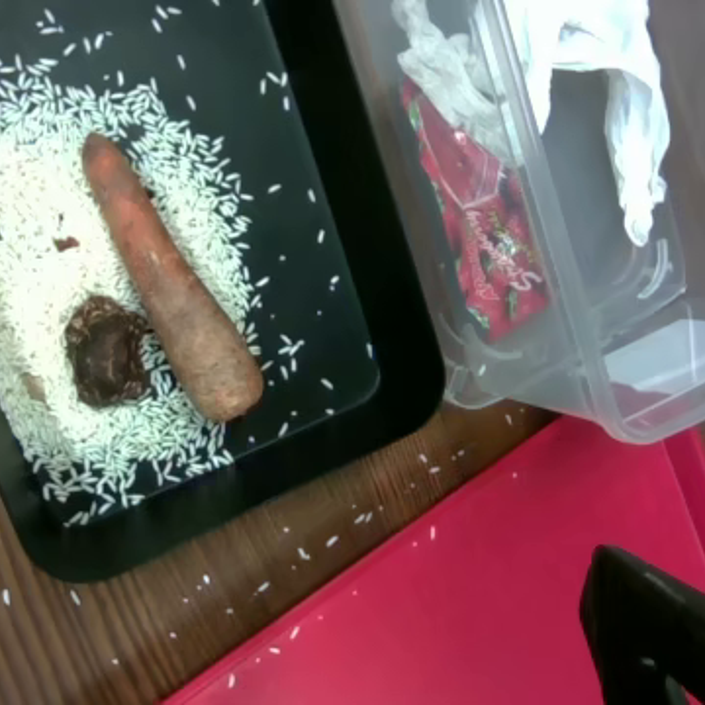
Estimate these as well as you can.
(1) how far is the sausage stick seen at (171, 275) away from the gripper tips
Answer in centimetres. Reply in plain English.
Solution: Distance from the fingertips to the sausage stick seen at (171, 275): 17.6 cm.
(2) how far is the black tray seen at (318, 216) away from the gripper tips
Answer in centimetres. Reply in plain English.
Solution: Distance from the fingertips to the black tray seen at (318, 216): 23.0 cm.
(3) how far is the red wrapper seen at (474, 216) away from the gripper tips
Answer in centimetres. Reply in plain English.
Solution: Distance from the fingertips to the red wrapper seen at (474, 216): 25.9 cm.
